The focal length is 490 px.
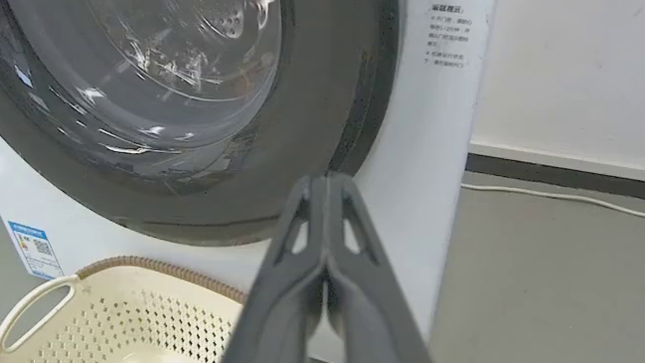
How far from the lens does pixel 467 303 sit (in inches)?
29.93

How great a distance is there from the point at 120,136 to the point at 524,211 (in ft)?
2.41

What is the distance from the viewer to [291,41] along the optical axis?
1.228ft

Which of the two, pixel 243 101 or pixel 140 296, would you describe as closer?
pixel 243 101

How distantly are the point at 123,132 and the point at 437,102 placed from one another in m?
0.33

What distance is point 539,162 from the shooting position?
964mm

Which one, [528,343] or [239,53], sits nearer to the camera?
[239,53]

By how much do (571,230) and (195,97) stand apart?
0.72 meters

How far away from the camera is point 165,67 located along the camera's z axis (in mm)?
502

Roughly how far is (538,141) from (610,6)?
0.890 ft

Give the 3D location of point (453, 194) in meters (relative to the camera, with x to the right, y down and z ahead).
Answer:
(0.115, 0.011, 0.432)

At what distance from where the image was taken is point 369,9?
0.32 m

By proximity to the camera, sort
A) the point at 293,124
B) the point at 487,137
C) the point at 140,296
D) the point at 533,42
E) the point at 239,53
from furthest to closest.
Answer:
the point at 487,137 → the point at 533,42 → the point at 140,296 → the point at 239,53 → the point at 293,124

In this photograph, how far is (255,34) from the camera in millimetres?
442

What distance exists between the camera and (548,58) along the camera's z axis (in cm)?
86.1

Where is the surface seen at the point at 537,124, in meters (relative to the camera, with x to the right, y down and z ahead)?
(0.409, -0.110, 0.932)

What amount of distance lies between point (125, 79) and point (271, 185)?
0.22m

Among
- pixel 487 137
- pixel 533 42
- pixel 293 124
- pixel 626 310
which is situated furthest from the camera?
pixel 487 137

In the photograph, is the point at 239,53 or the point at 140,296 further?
the point at 140,296

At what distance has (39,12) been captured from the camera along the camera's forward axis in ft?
1.61

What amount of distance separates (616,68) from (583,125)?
0.12m

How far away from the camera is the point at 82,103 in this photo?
52.0cm

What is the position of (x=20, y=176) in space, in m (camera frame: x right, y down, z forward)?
(-0.391, -0.006, 0.621)
